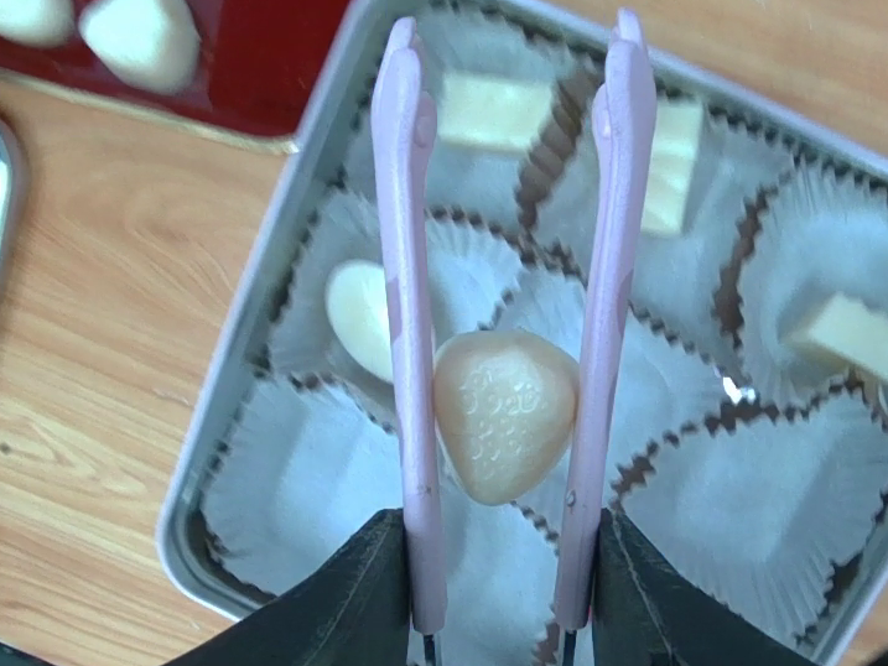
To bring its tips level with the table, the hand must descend 11.6 centimetres.
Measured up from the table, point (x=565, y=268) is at 3.0 centimetres.
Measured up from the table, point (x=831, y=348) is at 3.3 centimetres.
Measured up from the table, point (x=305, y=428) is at 1.5 centimetres.
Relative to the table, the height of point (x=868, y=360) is 3.2 centimetres.
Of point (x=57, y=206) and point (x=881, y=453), point (x=57, y=206) is lower.
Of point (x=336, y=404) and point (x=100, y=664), point (x=336, y=404) is higher.
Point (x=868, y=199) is 3.3 centimetres above the table.
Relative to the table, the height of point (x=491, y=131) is 2.3 centimetres.
